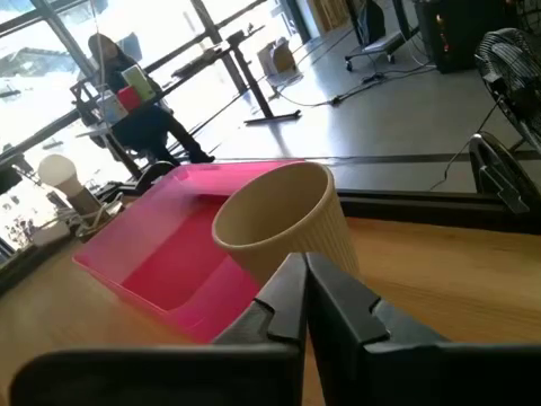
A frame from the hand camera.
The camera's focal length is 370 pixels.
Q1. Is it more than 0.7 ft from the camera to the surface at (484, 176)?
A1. yes

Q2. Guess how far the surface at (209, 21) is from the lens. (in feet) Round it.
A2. 14 ft

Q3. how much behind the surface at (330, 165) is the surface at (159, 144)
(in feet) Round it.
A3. 2 ft

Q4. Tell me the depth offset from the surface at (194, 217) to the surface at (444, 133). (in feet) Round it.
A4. 5 ft

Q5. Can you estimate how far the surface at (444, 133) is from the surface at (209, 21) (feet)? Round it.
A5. 11 ft

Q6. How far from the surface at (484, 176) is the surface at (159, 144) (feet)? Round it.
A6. 10 ft

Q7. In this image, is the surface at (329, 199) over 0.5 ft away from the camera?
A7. yes

